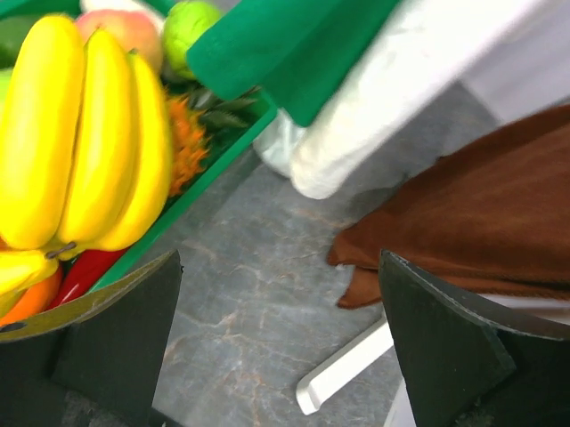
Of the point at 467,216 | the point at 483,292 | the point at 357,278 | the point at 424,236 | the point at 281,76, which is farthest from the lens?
the point at 357,278

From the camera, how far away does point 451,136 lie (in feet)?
2.032

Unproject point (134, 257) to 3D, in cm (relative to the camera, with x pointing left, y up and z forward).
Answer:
(13.3, -3.9, 31.1)

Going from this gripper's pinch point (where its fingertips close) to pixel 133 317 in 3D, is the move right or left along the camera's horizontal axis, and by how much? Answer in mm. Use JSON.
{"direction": "left", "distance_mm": 43}

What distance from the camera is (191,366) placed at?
363mm

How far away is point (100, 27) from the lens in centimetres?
28.8

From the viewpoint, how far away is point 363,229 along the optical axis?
43.3 cm

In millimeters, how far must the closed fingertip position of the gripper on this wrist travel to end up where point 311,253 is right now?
300

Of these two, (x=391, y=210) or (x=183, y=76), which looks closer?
(x=183, y=76)

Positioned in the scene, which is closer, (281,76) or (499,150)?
(281,76)

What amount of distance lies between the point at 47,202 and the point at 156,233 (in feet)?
0.398

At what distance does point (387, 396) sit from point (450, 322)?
42.5 centimetres

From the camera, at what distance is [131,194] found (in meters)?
0.247

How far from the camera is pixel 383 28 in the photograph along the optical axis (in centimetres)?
16.6

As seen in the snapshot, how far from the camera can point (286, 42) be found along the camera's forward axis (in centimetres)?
16.5

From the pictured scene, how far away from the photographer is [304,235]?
44.8cm

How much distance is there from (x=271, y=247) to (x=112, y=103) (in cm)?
24.9

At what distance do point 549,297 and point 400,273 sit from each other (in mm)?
126

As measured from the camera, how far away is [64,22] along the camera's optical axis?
8.75 inches

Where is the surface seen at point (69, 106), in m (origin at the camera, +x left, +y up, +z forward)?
(0.130, 0.066, 0.209)

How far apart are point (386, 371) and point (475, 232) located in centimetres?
25.9

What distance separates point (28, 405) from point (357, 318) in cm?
42.6

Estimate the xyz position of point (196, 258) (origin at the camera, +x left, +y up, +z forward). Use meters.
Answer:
(0.097, -0.049, 0.389)

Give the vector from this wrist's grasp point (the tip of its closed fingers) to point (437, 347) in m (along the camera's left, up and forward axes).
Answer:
(-0.044, -0.016, -0.055)

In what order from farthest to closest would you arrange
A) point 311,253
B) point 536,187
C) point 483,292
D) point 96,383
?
point 311,253 → point 536,187 → point 483,292 → point 96,383

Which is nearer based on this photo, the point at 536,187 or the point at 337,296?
the point at 536,187

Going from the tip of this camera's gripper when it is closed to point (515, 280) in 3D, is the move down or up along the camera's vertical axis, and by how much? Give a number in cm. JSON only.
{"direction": "down", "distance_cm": 2.0}
